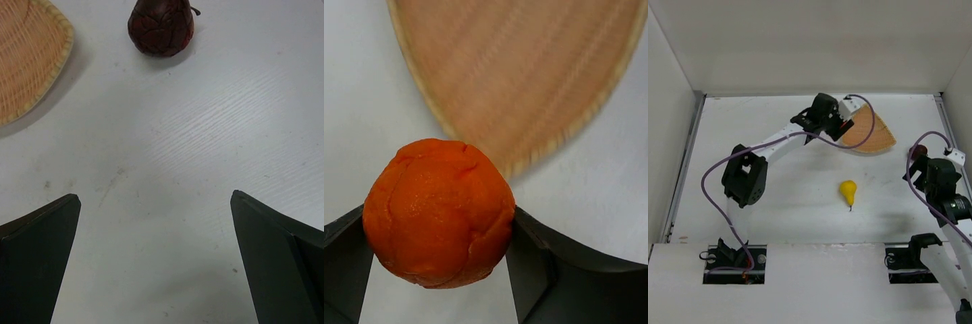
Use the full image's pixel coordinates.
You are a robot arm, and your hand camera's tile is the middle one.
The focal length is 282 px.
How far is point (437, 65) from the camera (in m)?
0.267
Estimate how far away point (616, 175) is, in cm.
24.8
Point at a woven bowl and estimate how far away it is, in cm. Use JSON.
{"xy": [525, 72], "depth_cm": 26.1}
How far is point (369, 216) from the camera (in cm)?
11.0
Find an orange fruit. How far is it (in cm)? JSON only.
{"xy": [439, 213], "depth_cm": 10.0}
